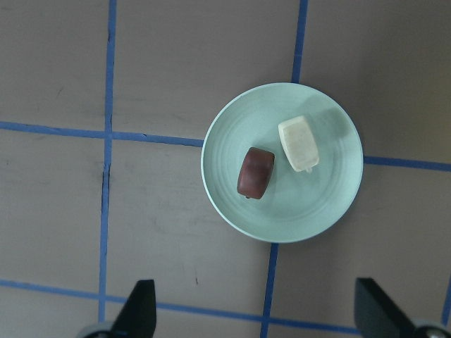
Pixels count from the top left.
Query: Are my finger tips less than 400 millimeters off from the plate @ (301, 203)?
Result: Yes
